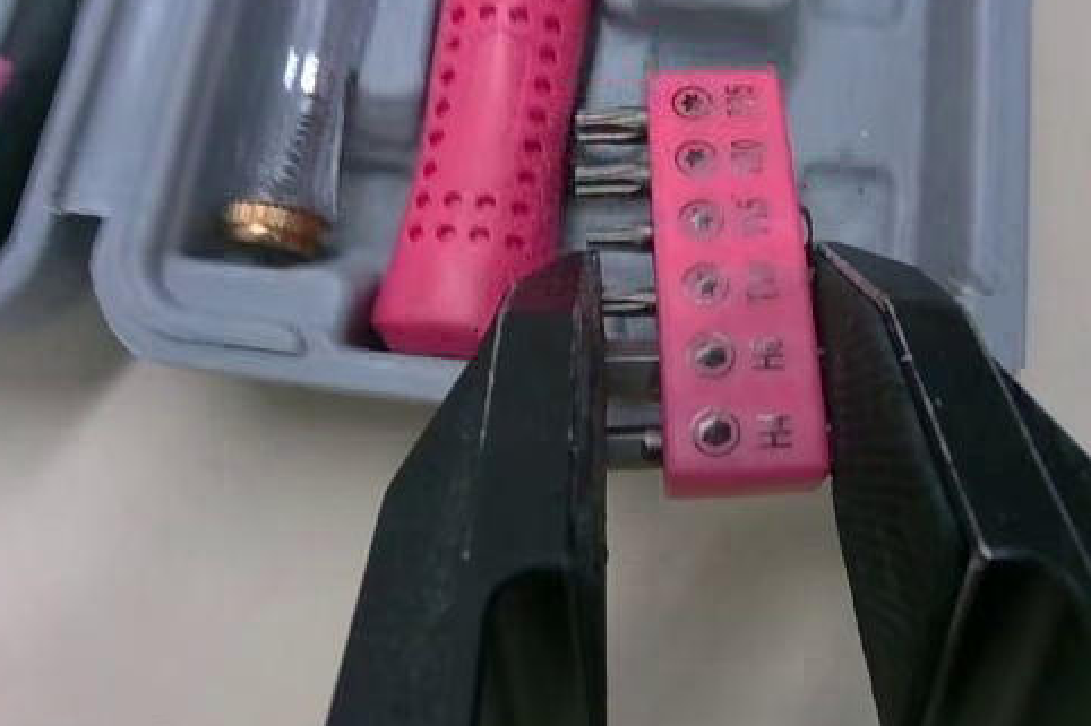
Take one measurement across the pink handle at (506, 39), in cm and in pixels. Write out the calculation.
Actual size ≈ 2.0 cm
Edges: (439, 25), (581, 55)
Size in pixels = √((581 − 439)² + (55 − 25)²) = 145 px
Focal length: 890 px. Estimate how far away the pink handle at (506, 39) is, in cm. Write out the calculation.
Distance = focal length × actual size / size in pixels = 890 × 2.0 / 145 = 12.3 cm
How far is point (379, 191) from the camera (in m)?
0.135
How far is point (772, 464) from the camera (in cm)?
8.8
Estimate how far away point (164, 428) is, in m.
0.132
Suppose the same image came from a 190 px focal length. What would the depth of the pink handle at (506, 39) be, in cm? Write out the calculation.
Distance = focal length × actual size / size in pixels = 190 × 2.0 / 145 = 2.6 cm
